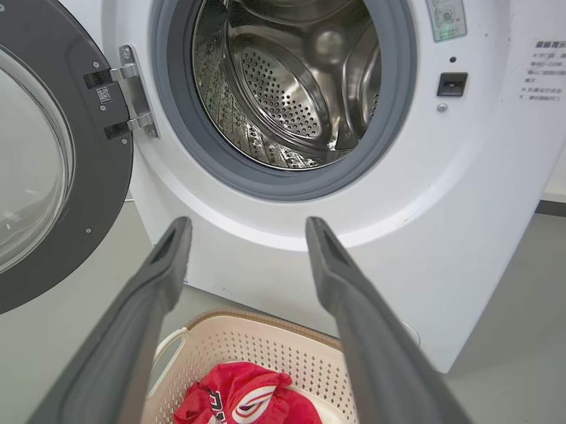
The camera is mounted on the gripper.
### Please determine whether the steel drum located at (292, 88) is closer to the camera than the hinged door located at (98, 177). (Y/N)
N

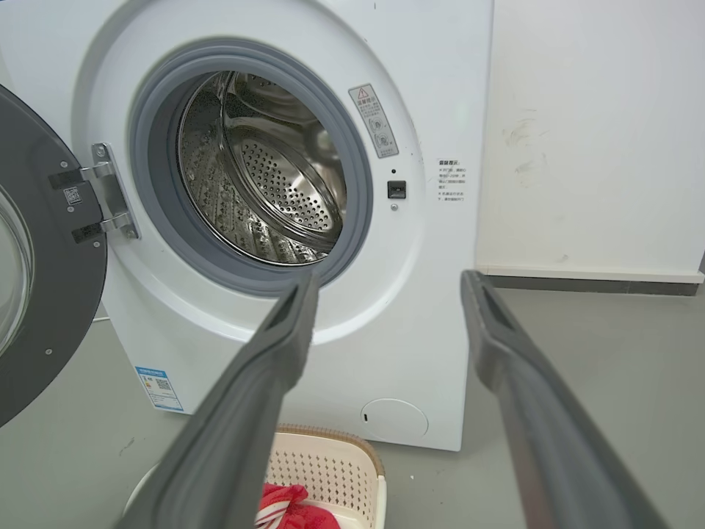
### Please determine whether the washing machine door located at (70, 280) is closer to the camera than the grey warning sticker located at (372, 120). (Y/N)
N

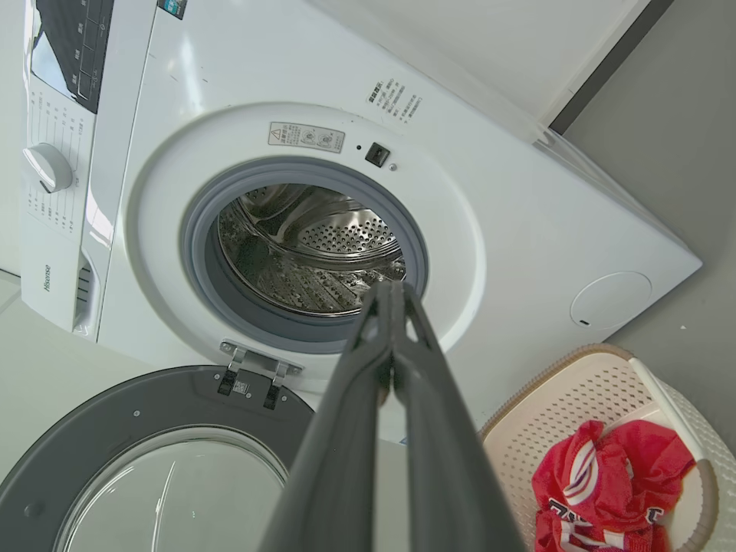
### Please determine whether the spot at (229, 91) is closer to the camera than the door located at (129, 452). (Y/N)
Y

